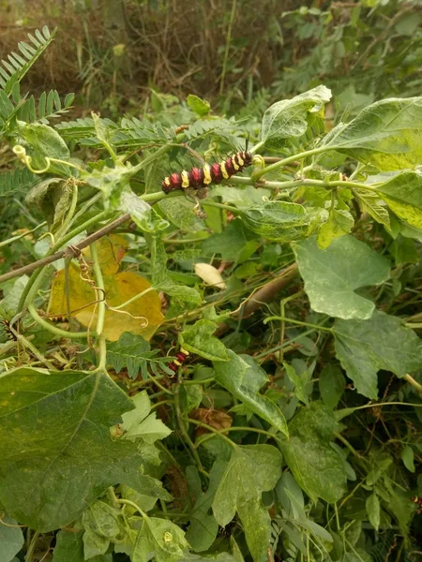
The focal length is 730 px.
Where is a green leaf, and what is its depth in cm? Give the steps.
Position in the image: (248, 493)
Endpoints: (251, 445), (253, 559)
Size in pixels = √((253 - 251)² + (559 - 445)²) = 114 px
Real size ≈ 5.6 cm
Depth = focal length × real size / size in pixels = 730 × 5.6 / 114 = 35.9 cm
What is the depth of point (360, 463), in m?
0.430
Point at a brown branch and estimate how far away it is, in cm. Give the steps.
Position in the image: (261, 297)
Endpoints: (215, 335), (296, 267)
Size in pixels = √((296 - 215)² + (335 - 267)²) = 106 px
Real size ≈ 6.1 cm
Depth = focal length × real size / size in pixels = 730 × 6.1 / 106 = 42.0 cm
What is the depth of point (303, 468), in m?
0.376
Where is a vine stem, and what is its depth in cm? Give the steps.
Position in the image: (185, 431)
Endpoints: (179, 376), (206, 477)
Size in pixels = √((206 - 179)² + (477 - 376)²) = 105 px
Real size ≈ 5.3 cm
Depth = focal length × real size / size in pixels = 730 × 5.3 / 105 = 36.8 cm
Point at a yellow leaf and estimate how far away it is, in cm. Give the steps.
Position in the image: (114, 296)
Endpoints: (53, 278), (163, 317)
Size in pixels = √((163 - 53)² + (317 - 278)²) = 117 px
Real size ≈ 5.9 cm
Depth = focal length × real size / size in pixels = 730 × 5.9 / 117 = 36.8 cm
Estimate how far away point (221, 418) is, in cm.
39.1
